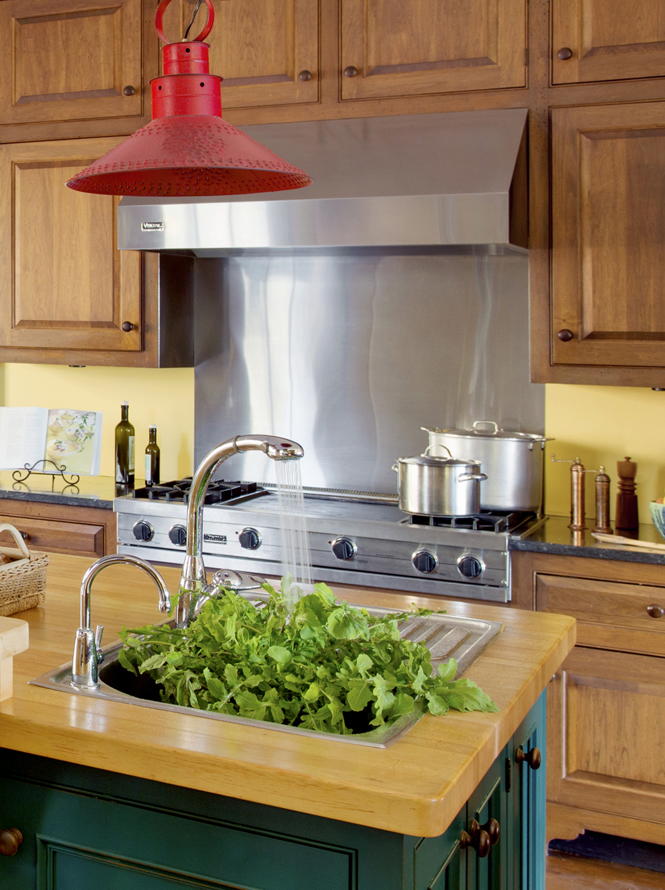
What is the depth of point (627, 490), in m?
2.96
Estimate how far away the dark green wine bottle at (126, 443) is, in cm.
362.3
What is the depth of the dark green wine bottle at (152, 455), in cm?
354.7
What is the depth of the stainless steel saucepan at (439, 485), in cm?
283.4
